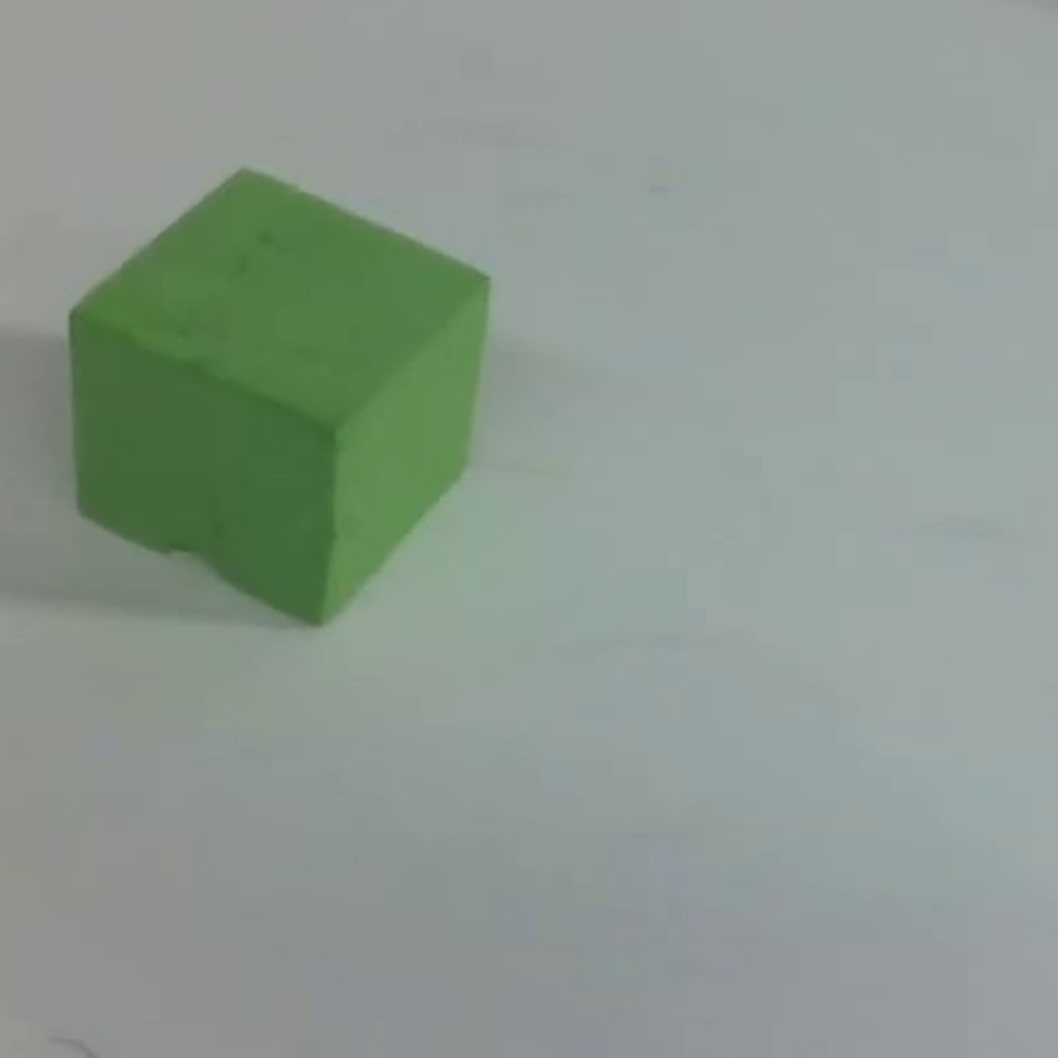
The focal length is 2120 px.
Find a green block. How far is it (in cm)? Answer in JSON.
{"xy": [278, 337], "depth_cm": 24.1}
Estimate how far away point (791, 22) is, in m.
0.37
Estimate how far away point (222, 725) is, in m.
0.24
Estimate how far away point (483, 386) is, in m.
0.29
